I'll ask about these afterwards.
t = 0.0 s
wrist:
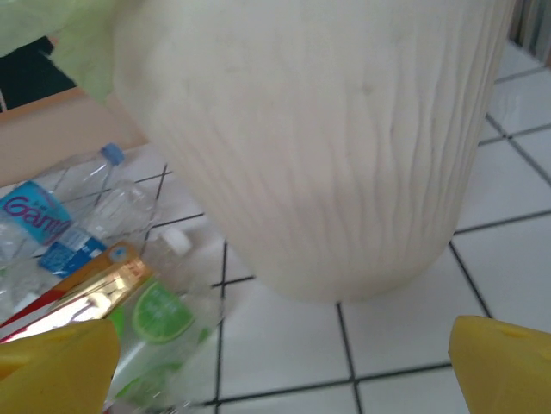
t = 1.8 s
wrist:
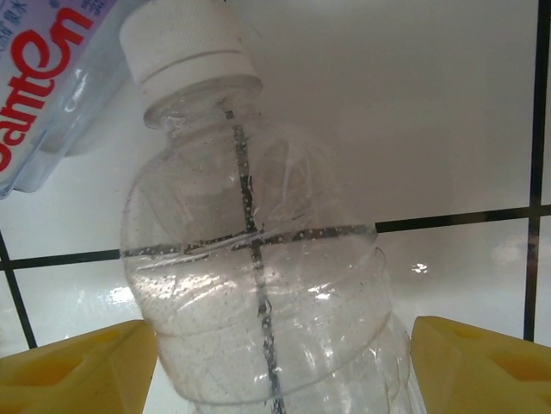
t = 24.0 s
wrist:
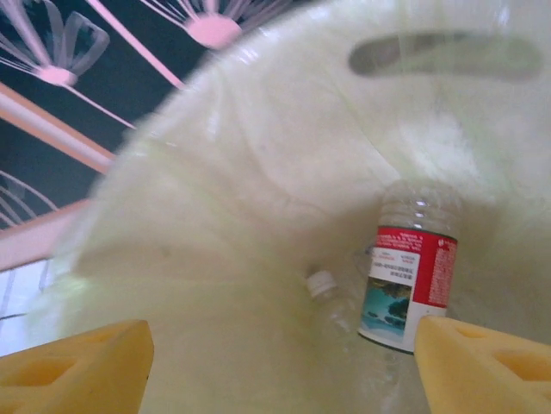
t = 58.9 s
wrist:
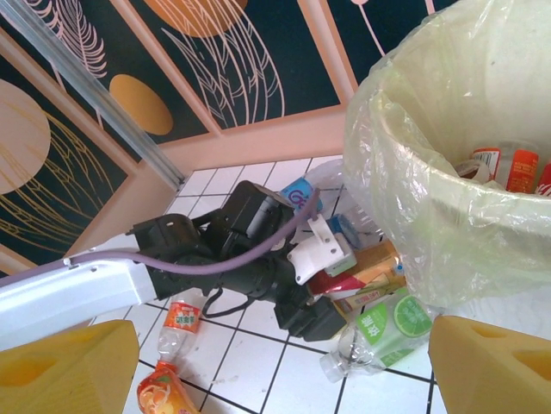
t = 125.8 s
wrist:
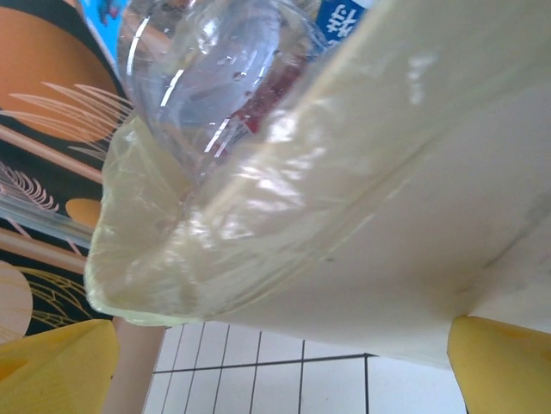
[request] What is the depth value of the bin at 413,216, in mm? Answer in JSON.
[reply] {"estimate_mm": 67}
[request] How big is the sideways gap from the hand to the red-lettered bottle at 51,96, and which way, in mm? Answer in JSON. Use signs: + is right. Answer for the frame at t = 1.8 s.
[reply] {"right_mm": -58}
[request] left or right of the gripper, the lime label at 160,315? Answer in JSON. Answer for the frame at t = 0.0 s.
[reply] {"estimate": "left"}
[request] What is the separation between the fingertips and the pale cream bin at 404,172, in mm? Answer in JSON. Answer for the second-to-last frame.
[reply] {"estimate_mm": 141}
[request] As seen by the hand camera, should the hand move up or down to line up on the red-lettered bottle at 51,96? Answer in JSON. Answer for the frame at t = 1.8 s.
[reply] {"estimate": "up"}
